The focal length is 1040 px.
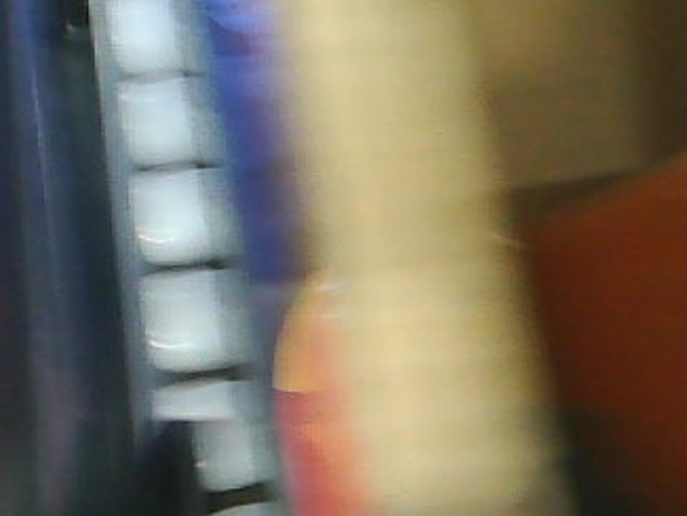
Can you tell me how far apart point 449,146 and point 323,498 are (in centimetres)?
18.7

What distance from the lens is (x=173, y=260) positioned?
33.0 cm

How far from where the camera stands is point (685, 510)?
7.59 inches

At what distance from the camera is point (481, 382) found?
0.129 metres

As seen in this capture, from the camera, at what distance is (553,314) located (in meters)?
0.240

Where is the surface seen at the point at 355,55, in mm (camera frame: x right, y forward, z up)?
(2, 141, 28)

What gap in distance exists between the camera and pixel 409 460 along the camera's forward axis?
0.128 metres

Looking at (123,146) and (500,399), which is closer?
(500,399)

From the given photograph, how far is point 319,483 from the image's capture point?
306 millimetres

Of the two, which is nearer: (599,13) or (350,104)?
(350,104)

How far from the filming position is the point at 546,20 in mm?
302

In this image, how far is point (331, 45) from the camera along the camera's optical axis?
14.0cm

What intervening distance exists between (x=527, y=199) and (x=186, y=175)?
11.3cm

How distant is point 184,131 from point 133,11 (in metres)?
0.050

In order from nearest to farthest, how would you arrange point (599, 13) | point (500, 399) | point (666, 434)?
point (500, 399), point (666, 434), point (599, 13)

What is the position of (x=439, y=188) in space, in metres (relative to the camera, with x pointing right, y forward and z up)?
(0.013, 0.138, 0.009)

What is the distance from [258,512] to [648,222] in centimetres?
17.1

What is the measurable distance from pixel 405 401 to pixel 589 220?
0.093 m

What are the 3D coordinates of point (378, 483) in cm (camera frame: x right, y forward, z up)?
(0.4, 12.9, -2.7)

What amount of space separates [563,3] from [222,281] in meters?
0.133

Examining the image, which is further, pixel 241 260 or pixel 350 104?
pixel 241 260

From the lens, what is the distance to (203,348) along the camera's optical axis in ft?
1.060

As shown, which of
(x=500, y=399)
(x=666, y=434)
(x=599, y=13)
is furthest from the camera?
(x=599, y=13)
